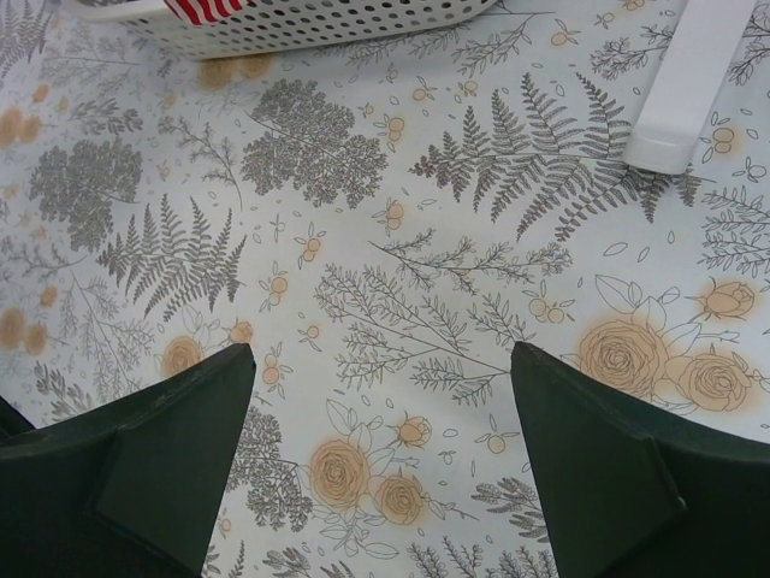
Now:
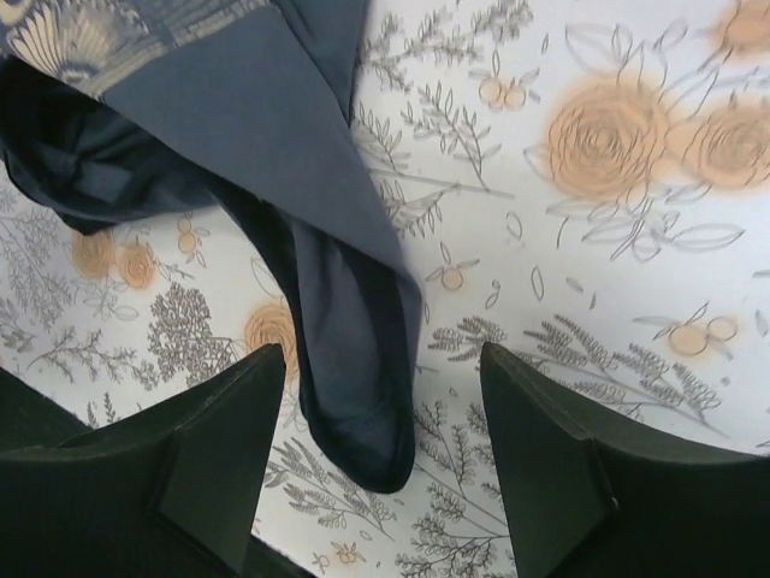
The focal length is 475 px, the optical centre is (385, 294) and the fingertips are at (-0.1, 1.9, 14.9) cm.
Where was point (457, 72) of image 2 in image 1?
[513, 289]
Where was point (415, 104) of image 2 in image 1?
[479, 305]
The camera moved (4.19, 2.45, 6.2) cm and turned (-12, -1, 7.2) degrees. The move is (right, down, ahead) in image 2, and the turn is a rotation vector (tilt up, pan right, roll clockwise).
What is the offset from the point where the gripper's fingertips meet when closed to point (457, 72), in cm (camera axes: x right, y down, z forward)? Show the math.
Match in image 1: (513, 289)
Lens distortion: small
Corrected for the turn = (513, 289) rotated by (12, 1, -7.2) degrees = (518, 170)
Shift in y = 170 − 72 = 98 px
Pixels from centre = 170 − 294 = -124 px
Depth = (focal length × move down − pixels from centre × move ahead) ÷ shift = (475 × 2.45 − (-124) × 6.2) ÷ 98 = (1163.75 − (-768.8)) ÷ 98 = 1932.55 ÷ 98 = 19.7 cm
Right of the camera = (x − centre x) × depth ÷ focal length = (457 − 385) × 19.7 ÷ 475 = 3.0 cm
Down from the camera = (y − centre y) × depth ÷ focal length = (72 − 294) × 19.7 ÷ 475 = -9.2 cm
Offset = (right, down, depth) − fingertips = (3.0, -9.2, 19.7) − (-0.1, 1.9, 14.9) = (3.1, -11.1, 4.8) cm
Between the fingers? no
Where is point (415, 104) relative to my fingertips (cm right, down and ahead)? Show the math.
Match in image 1: (479, 305)
Lens distortion: small
Corrected for the turn = (479, 305) rotated by (12, 1, -7.2) degrees = (484, 192)
Shift in y = 192 − 104 = 88 px
Pixels from centre = 192 − 294 = -102 px
Depth = (focal length × move down − pixels from centre × move ahead) ÷ shift = (475 × 2.45 − (-102) × 6.2) ÷ 88 = (1163.75 − (-632.4)) ÷ 88 = 1796.15 ÷ 88 = 20.4 cm
Right of the camera = (x − centre x) × depth ÷ focal length = (415 − 385) × 20.4 ÷ 475 = 1.3 cm
Down from the camera = (y − centre y) × depth ÷ focal length = (104 − 294) × 20.4 ÷ 475 = -8.2 cm
Offset = (right, down, depth) − fingertips = (1.3, -8.2, 20.4) − (-0.1, 1.9, 14.9) = (1.4, -10.1, 5.5) cm
Between the fingers? no
